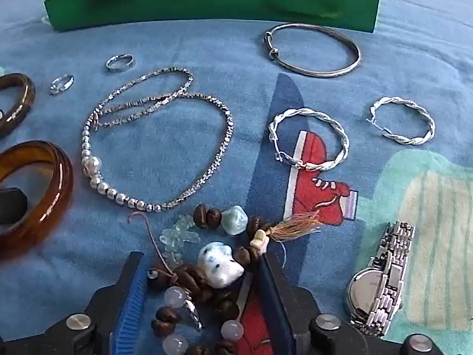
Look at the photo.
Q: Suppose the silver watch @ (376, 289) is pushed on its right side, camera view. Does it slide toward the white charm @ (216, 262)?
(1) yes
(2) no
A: (1) yes
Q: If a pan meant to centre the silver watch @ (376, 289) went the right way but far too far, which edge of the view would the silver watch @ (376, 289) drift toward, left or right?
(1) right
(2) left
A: (2) left
